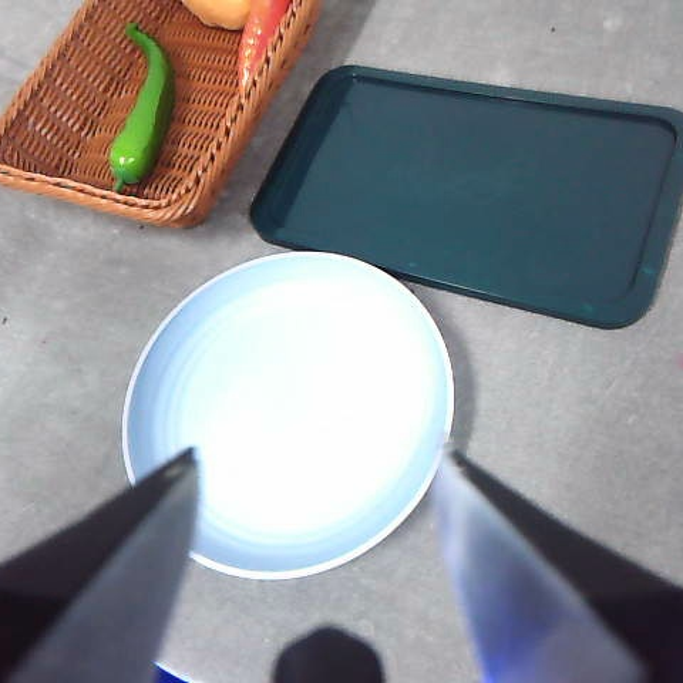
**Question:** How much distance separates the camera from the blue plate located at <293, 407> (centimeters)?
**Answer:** About 39.0 cm

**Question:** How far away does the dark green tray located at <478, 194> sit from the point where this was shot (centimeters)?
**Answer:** About 41.9 cm

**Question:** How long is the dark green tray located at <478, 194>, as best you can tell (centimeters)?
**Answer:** About 26.5 cm

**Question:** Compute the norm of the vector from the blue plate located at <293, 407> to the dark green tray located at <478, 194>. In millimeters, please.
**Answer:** About 184 mm

